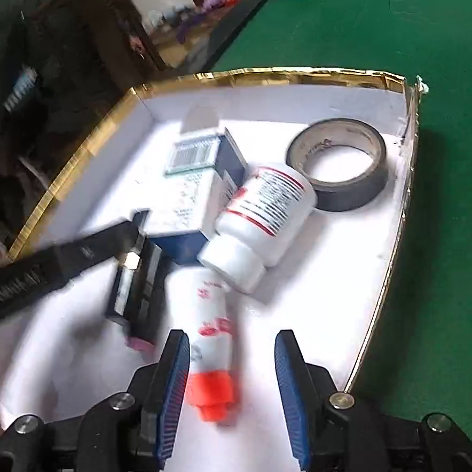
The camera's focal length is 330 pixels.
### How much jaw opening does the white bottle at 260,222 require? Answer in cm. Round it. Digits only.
3

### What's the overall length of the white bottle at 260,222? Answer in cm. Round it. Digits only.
6

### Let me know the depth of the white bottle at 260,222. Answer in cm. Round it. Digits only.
14

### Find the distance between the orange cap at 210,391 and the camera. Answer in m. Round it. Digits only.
0.13

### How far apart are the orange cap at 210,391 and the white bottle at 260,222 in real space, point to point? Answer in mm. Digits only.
74

